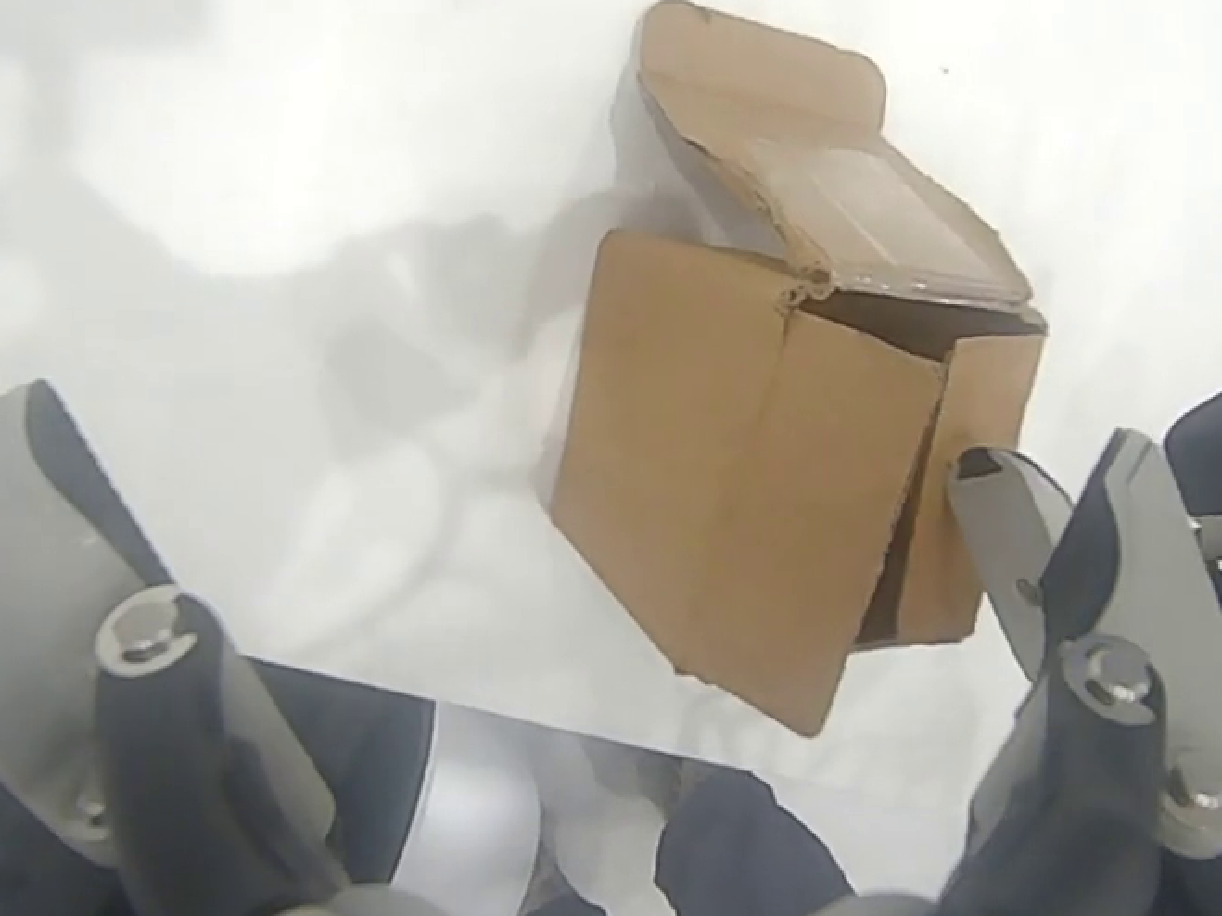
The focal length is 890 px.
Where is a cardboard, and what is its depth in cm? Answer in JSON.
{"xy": [774, 421], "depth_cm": 17.8}
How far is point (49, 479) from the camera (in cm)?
9.2
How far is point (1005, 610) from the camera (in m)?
0.18
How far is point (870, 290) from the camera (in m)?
0.17
